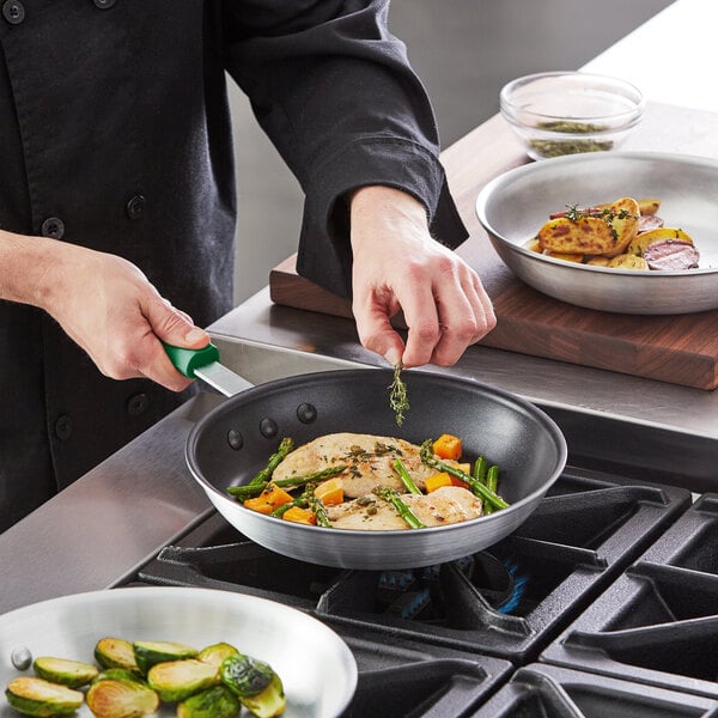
Operator: Going by depth from the camera, is the small glass bowl at 571,111 the nearer one relative to the cooked chicken breast at 357,461?
Robot: no
Operator: So how far away from us is the non-stick fry pan at 372,412 in this picture (metres)?
Robot: 1.50
Operator: how far is the non-stick fry pan at 372,412 from the surface at 255,317 in real life
Answer in metres.
Robot: 0.23
Operator: What depth does the camera see the asparagus spear at 284,482 at (metres)?
Robot: 1.40
Operator: Tell me how far into the scene the sleeve cuff at 363,172 sits, measured from the camera. Answer in metres.
Robot: 1.58
Operator: Checking: how far is the roasted potato wedge at 592,231 from my camera right now (metres)?
Robot: 1.64
Operator: From where this photo was taken, how far away is the surface at 255,317 (metres)?
Robot: 1.69
